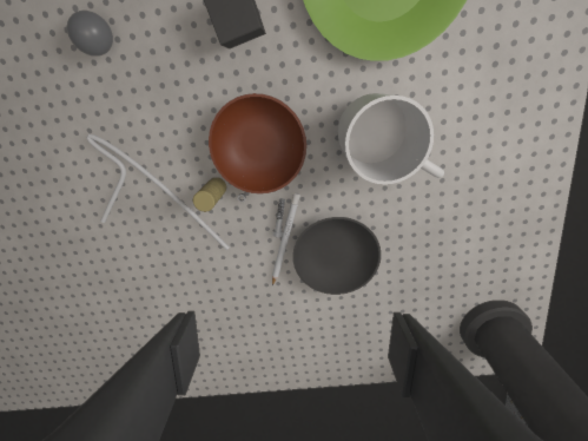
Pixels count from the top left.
range the bowl at [257, 143] to point [304, 320] (centimeters): 26.1
the cylinder at [210, 195] camera depth (centimeters): 35.4
point [14, 136] z-depth (centimeters): 39.8
the cube at [233, 13] camera range (centimeters): 30.7
point [314, 401] vs the bowl at [257, 143] nearer: bowl at [257, 143]
